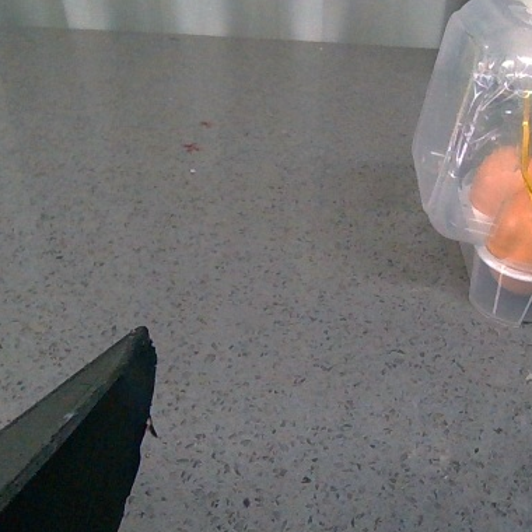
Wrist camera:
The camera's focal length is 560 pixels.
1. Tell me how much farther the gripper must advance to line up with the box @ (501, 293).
Looks like 136 mm.
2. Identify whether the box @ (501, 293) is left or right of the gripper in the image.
Confirmed: right.
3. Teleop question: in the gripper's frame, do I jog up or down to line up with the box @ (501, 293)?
Move down.
